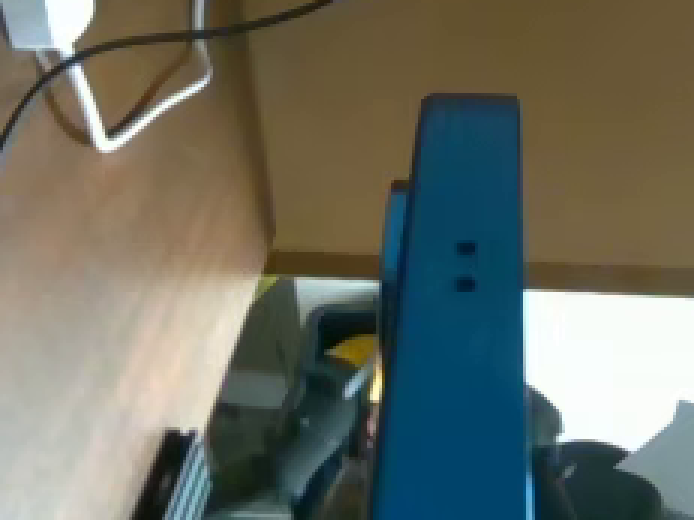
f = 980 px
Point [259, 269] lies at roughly 100.1 centimeters from the camera.
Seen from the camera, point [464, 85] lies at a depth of 90.8 centimeters.
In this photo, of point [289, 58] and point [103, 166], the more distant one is point [289, 58].
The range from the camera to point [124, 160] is 66.7 centimeters.
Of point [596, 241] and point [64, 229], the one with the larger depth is point [596, 241].
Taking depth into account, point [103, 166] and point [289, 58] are 34.8 centimeters apart.
